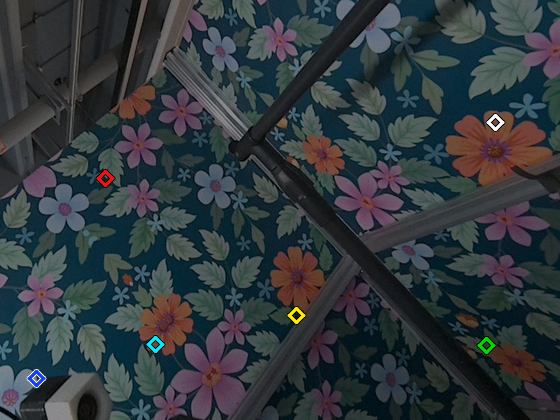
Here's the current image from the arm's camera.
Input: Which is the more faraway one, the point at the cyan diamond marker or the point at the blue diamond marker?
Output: point at the cyan diamond marker
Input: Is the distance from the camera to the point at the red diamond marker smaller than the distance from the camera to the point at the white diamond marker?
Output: no
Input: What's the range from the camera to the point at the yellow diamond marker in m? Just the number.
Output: 0.872
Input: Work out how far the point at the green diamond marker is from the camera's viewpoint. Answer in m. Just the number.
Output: 0.924
